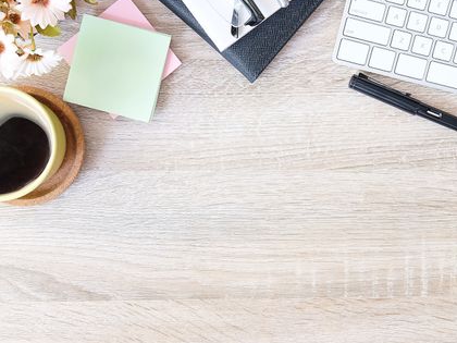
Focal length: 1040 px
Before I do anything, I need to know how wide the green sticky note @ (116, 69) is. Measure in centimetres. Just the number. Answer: 8.1
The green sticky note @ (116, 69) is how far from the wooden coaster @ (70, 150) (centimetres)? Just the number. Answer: 8.1
